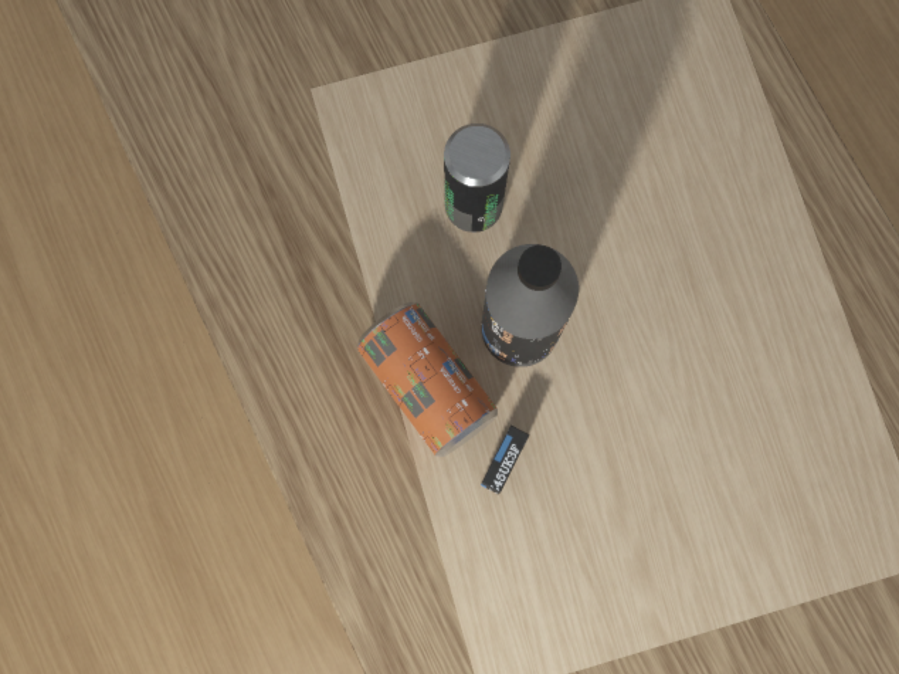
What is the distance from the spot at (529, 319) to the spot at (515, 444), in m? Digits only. 0.15
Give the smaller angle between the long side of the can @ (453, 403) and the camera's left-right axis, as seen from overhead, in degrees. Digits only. 54
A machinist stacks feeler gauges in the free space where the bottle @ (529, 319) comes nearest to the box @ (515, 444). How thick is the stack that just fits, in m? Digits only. 0.06
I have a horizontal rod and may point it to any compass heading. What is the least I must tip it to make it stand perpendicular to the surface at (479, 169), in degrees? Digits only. 90
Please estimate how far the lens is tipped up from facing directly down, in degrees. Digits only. 11
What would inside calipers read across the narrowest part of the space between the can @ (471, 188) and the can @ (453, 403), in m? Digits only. 0.08
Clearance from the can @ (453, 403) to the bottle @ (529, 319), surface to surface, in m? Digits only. 0.03
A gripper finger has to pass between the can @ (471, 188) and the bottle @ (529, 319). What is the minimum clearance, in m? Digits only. 0.06
